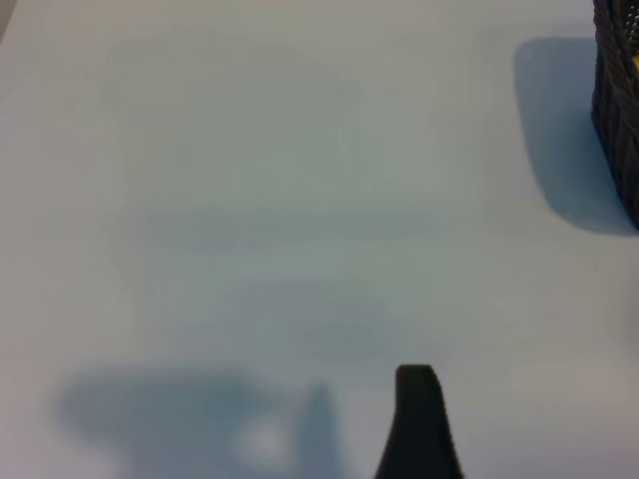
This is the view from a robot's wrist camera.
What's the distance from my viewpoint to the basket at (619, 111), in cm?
Maybe 28.4 cm.

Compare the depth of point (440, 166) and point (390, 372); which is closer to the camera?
Point (390, 372) is nearer.

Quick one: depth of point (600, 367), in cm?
About 26.1 cm from the camera.

